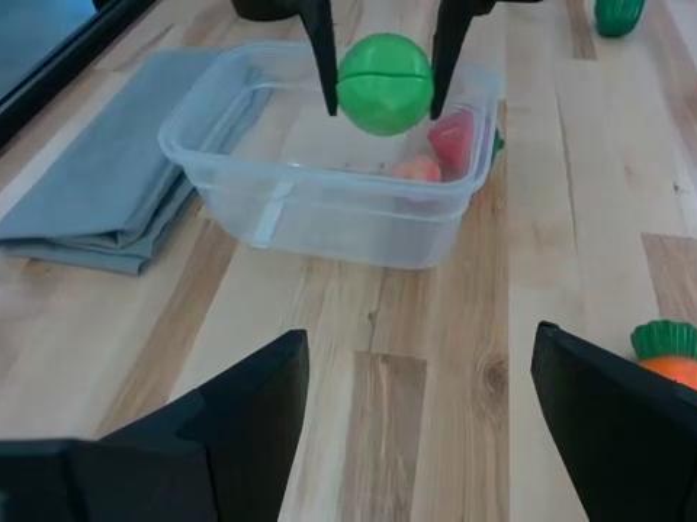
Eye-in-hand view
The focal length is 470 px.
(1) To place a caption next to the red strawberry located at (450, 131) outside the gap between the red strawberry located at (450, 131) and the gripper, should it sit to the right or left of the red strawberry located at (450, 131)?
Solution: right
(2) Of the gripper's left or right sides in the wrist camera view, which one lacks the red strawberry located at (450, 131)?
Solution: left
